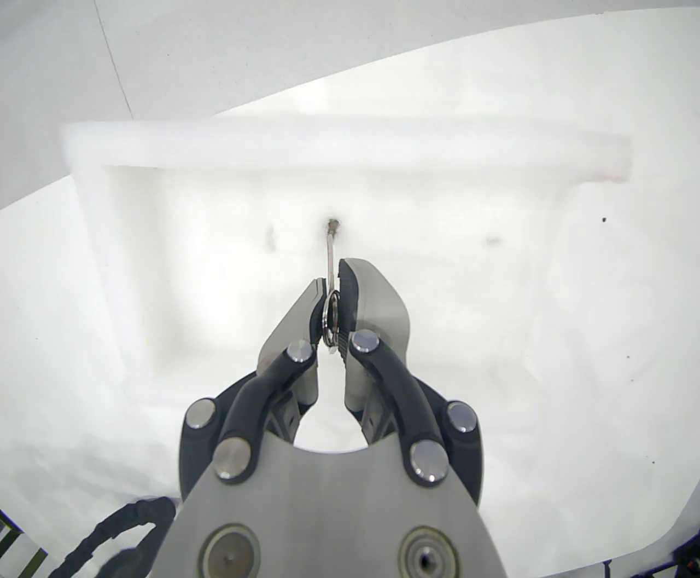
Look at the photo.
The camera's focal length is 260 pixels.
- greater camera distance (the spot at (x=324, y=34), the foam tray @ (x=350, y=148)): The spot at (x=324, y=34).
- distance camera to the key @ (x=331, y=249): 157 mm.
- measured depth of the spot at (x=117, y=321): 200 mm.
